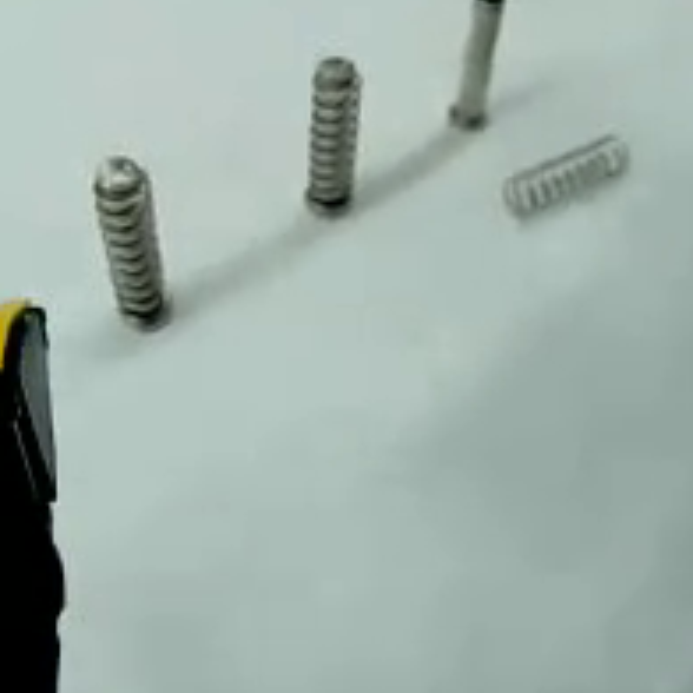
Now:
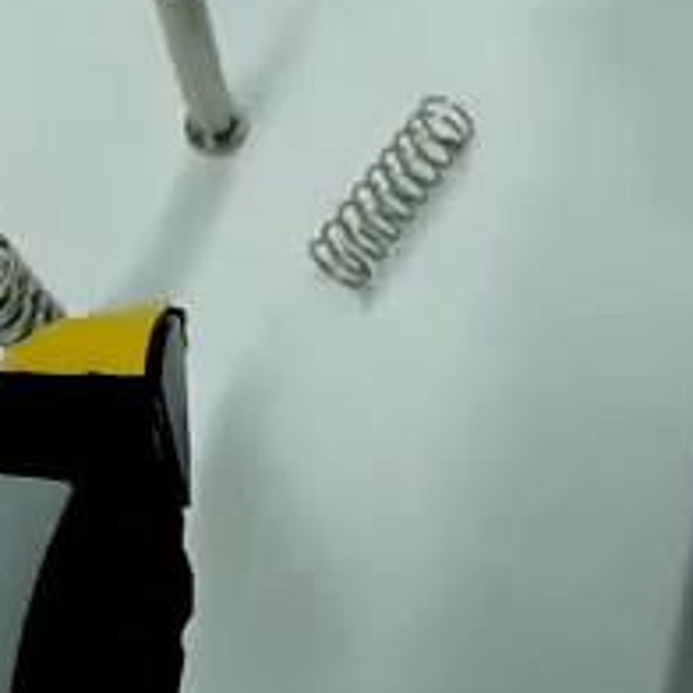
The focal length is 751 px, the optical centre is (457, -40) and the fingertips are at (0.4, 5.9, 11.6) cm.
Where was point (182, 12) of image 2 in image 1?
[487, 27]
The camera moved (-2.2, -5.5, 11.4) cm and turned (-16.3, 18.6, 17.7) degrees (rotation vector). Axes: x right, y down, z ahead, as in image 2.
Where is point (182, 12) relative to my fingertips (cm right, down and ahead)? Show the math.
Same point in image 1: (487, 27)
Lens distortion: small
With the camera's turn undone = (487, 27) rotated by (16.3, -18.6, -17.7) degrees = (224, -162)
Parallax in y = -162 - 12 = -174 px
Pixels from centre = -162 - (-40) = -122 px
Depth = (focal length * move down - pixels from centre * move ahead) / parallax = (751 * (-5.5) - (-122) * 11.4) / (-174) = (-4130.5 - (-1390.8)) / (-174) = -2739.7 / (-174) = 15.7 cm
Right of the camera ~ -6.1 cm
Down from the camera ~ 1.1 cm
From the fingertips = (right, down, depth) - fingertips = (-6.1, 1.1, 15.7) - (0.4, 5.9, 11.6) = (-6.5, -4.8, 4.1) cm
Would the fingertips close on that exact spot? no
